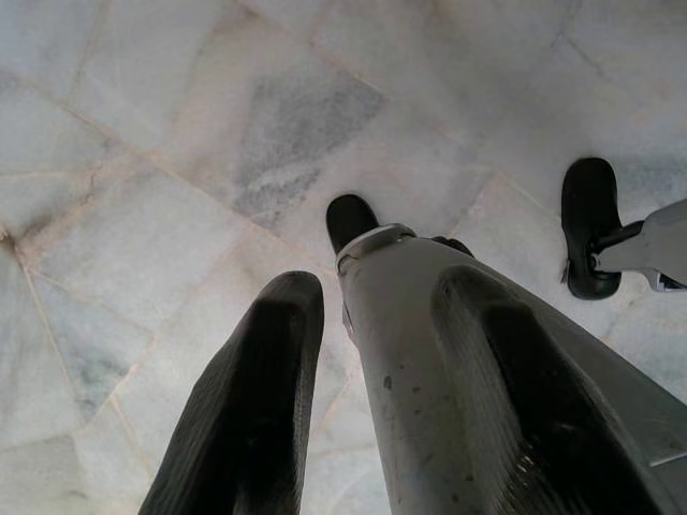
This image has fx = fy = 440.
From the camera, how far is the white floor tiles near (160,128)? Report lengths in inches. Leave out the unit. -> 24.5
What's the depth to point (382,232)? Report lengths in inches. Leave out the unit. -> 14.0
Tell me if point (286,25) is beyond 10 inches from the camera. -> yes
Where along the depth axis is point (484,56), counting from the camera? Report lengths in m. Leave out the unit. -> 0.598
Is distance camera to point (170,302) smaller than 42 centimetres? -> no
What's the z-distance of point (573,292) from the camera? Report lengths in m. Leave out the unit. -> 0.634
